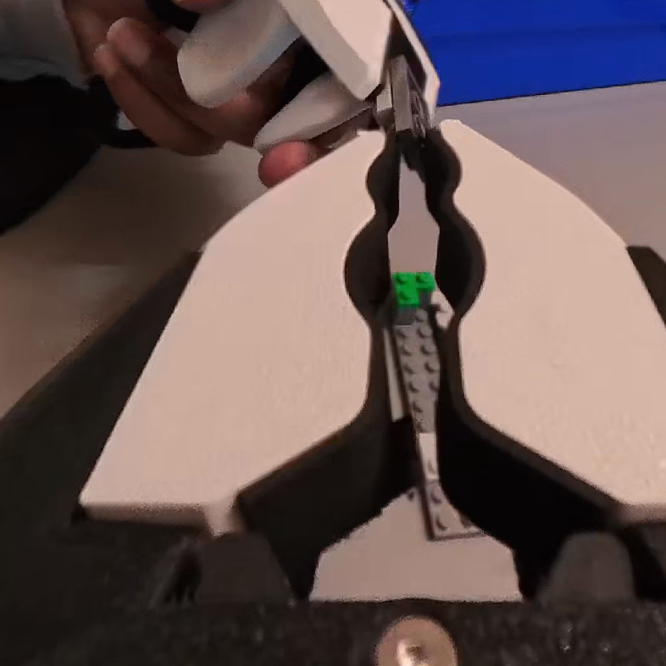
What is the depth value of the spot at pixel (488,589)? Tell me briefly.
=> About 219 millimetres from the camera.
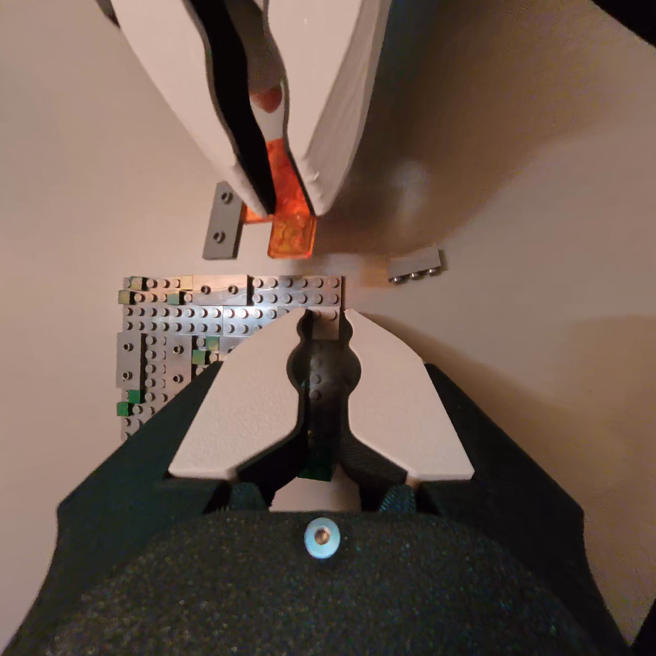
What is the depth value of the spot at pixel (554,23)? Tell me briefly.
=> About 132 millimetres from the camera.
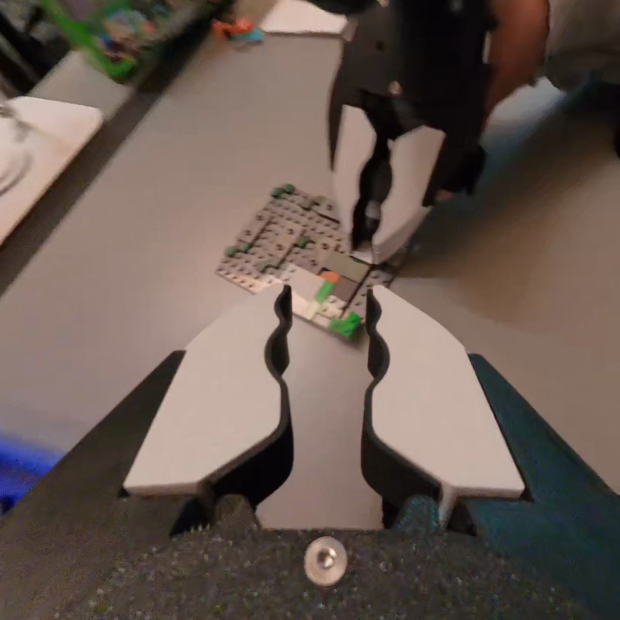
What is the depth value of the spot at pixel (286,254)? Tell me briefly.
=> About 279 millimetres from the camera.
